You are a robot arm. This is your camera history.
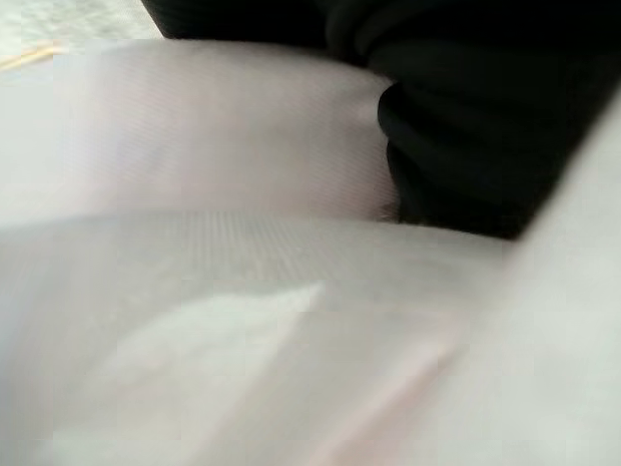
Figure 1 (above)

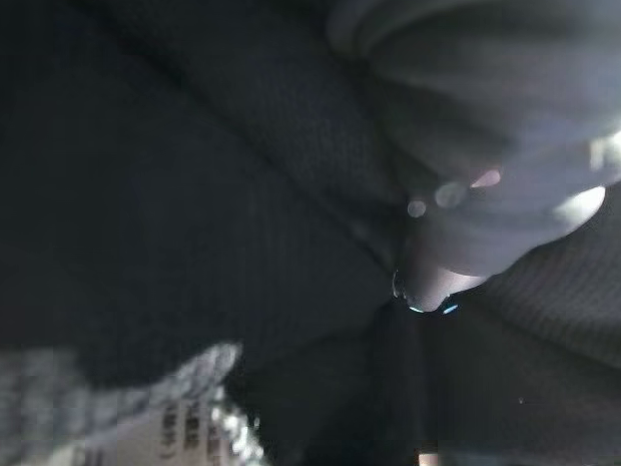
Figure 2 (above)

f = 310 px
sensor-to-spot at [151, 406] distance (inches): 3.4
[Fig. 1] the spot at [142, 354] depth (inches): 2.4
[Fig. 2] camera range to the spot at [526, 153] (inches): 2.8
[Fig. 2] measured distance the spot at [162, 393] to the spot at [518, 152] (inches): 4.4
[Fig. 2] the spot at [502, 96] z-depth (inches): 2.7
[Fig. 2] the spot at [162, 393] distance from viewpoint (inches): 3.5
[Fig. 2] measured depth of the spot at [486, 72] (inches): 2.7
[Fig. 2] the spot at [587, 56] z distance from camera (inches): 3.1
